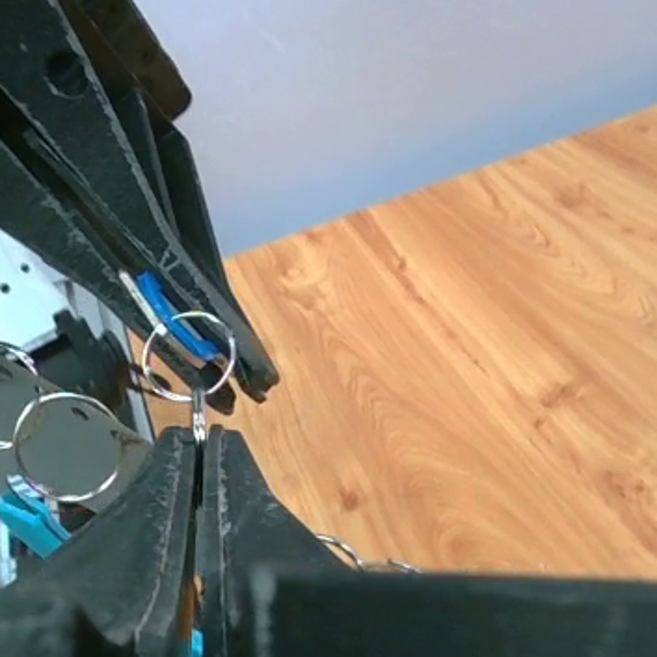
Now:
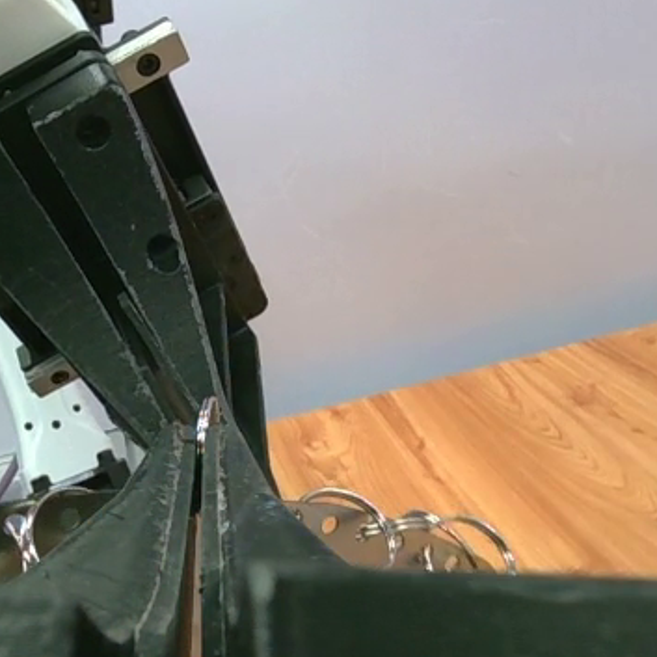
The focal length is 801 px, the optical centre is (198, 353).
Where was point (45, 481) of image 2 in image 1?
[5, 347]
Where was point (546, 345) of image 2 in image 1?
[531, 142]
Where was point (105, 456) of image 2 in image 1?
[62, 317]
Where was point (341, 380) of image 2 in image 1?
[316, 200]
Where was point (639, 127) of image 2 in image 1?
out of view
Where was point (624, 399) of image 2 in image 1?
[615, 196]
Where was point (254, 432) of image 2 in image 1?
moved
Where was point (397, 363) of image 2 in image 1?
[374, 177]
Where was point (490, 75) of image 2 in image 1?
out of view
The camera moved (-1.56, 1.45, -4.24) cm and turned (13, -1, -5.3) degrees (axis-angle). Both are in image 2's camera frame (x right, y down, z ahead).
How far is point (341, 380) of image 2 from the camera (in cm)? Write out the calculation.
Same point in image 1: (316, 200)
Lens distortion: small
Without the rotation = (316, 200) rotated by (-13, 1, 5.3) degrees = (334, 395)
Parallax in y = 395 - 380 = 15 px
Pixels from centre = 395 - 353 = 42 px
Depth = (focal length * move down - pixels from centre * move ahead) / parallax = (801 * 1.45 - 42 * (-4.24)) / 15 = (1161.45 - (-178.08)) / 15 = 1339.53 / 15 = 89.3 cm
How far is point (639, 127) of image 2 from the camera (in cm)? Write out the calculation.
Same point in image 1: out of view, so can't triangulate
Depth: about 84.3 cm
